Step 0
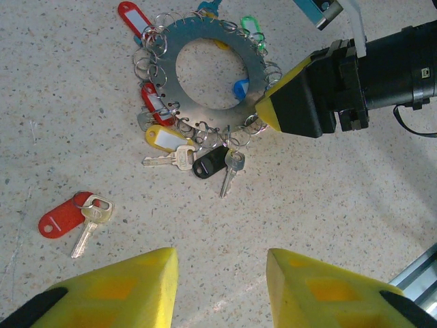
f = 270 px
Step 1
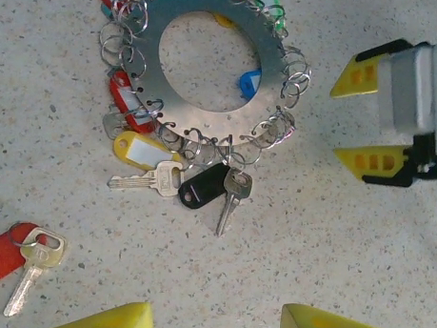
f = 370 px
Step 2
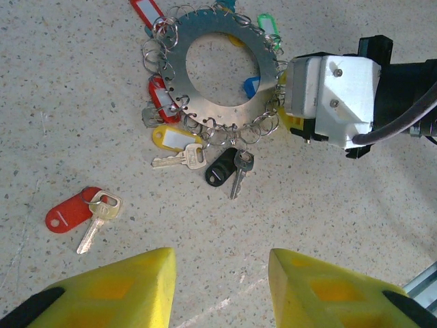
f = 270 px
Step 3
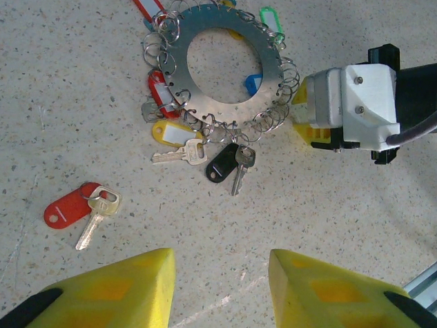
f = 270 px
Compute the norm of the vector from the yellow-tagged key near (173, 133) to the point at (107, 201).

85 mm

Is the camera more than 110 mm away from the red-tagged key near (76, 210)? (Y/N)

Y

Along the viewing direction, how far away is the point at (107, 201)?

225 mm

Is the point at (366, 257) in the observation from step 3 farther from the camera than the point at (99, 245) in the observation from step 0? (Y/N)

Y

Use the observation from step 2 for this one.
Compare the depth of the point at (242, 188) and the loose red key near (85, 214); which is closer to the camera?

The loose red key near (85, 214)

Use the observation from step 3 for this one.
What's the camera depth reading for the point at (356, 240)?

315 mm

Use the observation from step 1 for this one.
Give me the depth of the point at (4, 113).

234 mm

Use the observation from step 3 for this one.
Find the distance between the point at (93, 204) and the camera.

219 mm

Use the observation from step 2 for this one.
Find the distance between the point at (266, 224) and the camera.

278 mm

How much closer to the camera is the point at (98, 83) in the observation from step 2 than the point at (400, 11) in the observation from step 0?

237 mm

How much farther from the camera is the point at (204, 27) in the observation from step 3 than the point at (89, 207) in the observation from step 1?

44 mm

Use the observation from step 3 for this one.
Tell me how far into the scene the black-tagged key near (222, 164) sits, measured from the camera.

265 mm

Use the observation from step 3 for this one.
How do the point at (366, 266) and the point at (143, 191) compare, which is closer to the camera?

The point at (143, 191)

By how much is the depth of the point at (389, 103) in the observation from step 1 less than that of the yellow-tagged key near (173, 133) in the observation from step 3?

58 mm

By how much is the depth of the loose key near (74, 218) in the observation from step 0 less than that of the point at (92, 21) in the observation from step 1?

54 mm

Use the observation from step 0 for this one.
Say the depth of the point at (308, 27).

379 mm

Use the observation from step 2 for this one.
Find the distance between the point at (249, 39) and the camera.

305 mm

